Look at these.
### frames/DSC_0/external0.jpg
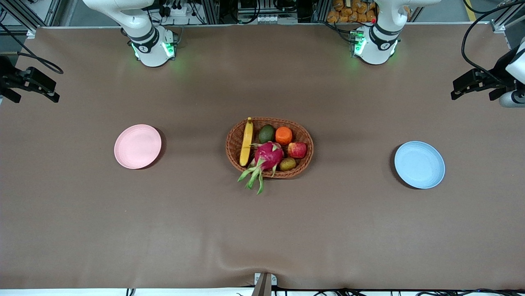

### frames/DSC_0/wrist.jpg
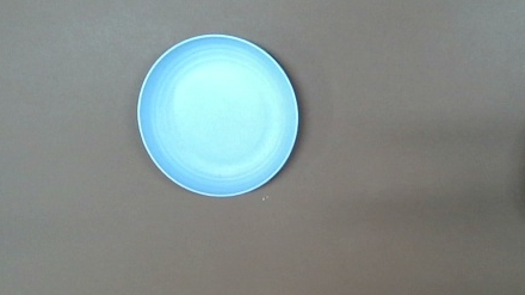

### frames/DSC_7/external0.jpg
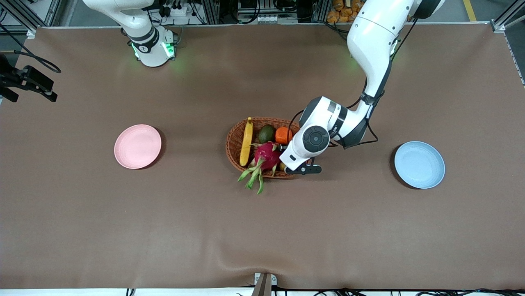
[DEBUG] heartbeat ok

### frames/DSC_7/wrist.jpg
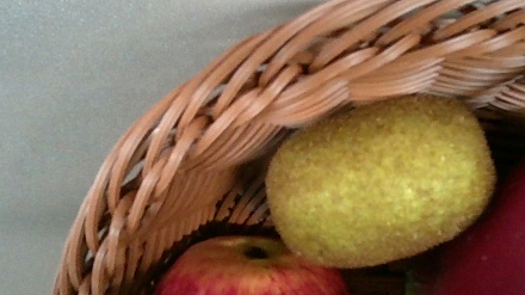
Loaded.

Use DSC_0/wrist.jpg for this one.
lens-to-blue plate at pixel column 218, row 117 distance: 58.7 centimeters
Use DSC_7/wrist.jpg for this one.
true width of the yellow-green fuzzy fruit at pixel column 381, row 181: 4.2 centimeters
